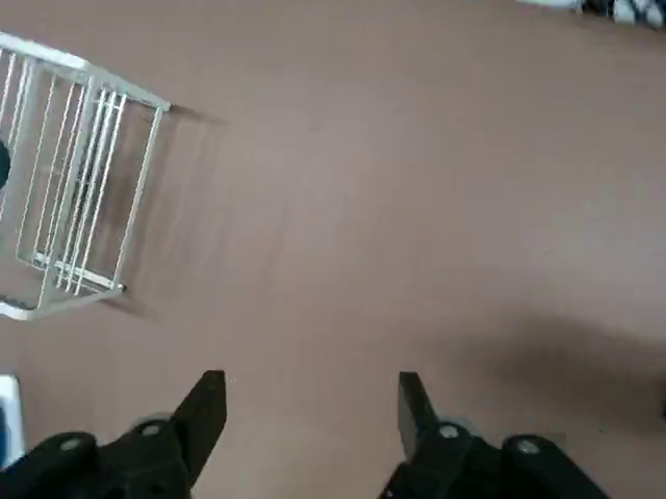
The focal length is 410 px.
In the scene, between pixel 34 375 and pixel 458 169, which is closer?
pixel 458 169

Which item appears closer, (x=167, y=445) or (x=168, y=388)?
(x=167, y=445)

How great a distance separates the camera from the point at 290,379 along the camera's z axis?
2.038 ft

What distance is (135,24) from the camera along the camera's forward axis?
0.613 m

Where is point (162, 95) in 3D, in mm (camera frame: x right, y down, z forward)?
(-264, -246, 616)

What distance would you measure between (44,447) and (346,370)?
53.6 centimetres

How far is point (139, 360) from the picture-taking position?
2.163 feet

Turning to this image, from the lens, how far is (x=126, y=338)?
0.660m

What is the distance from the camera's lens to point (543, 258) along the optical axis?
1.809 ft

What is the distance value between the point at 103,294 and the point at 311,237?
33.1 centimetres

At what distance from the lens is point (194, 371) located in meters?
0.646

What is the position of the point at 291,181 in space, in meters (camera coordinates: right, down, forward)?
(-0.063, -0.109, 0.597)

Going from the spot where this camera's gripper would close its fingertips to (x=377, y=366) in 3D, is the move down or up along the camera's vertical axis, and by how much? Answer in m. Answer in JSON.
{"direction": "down", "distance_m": 0.115}

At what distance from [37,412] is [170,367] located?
0.893 ft

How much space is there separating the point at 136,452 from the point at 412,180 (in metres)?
0.523

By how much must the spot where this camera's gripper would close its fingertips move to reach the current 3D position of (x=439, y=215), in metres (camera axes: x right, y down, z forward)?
(0.156, -0.106, 0.413)

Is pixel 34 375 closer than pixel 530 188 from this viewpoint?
No

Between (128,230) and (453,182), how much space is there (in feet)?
1.650

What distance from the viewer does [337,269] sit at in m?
0.597

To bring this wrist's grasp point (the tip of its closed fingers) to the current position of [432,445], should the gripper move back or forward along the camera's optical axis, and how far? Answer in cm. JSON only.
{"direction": "back", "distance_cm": 5.6}

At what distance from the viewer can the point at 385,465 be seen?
609 millimetres

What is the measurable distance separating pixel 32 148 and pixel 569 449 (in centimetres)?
93.6

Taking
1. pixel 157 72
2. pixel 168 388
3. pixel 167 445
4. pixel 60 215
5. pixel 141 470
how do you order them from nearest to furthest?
pixel 141 470 → pixel 167 445 → pixel 60 215 → pixel 157 72 → pixel 168 388

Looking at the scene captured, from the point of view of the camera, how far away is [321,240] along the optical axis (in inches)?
23.53

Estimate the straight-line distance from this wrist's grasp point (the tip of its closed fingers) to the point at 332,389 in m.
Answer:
0.481

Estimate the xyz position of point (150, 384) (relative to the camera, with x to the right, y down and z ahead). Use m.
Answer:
(-0.303, 0.212, 0.660)

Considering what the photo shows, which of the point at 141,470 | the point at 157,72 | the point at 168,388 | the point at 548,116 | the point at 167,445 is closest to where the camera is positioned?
the point at 141,470
